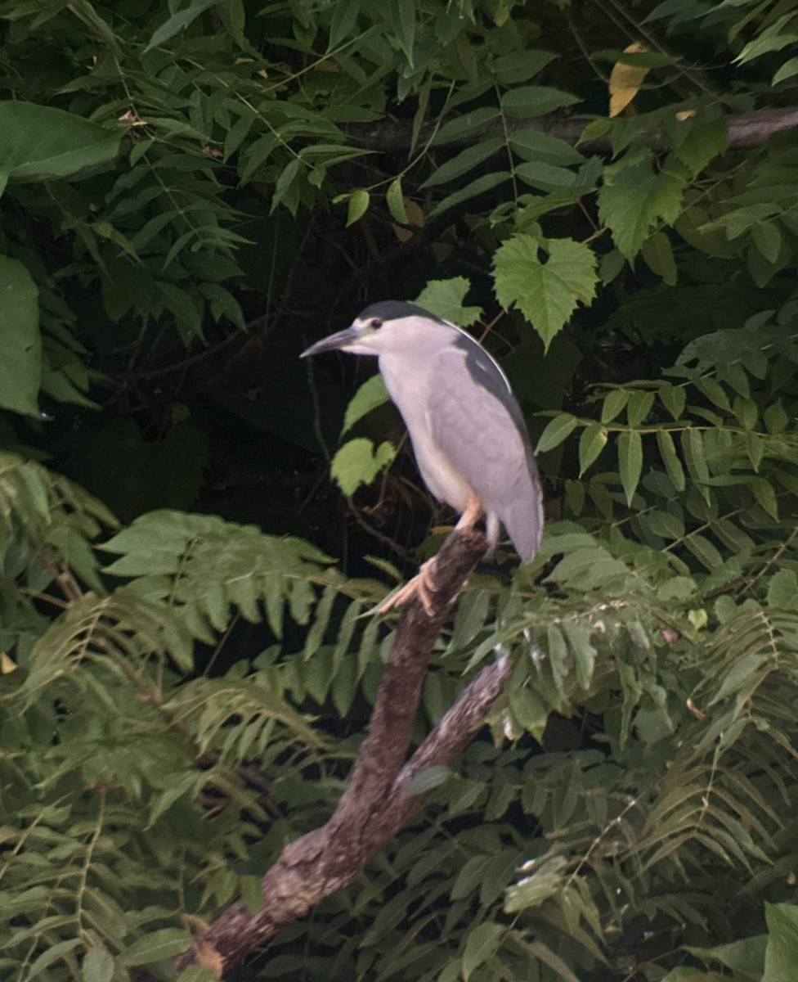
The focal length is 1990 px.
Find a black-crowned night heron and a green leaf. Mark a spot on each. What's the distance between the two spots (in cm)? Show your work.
Black-crowned night heron: at (455, 416), depth ≈ 316.4 cm
Green leaf: at (544, 280), depth ≈ 338.9 cm
Difference in the image plane ≈ 28.9 cm
Depth difference = 338.9 - 316.4 = 22.5 cm
Distance = √(difference in the image plane² + depth difference²) = √(28.9² + 22.5²) = 36.6 cm
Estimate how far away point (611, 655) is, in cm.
302.3
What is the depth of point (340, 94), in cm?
357.9
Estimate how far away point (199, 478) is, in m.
3.79
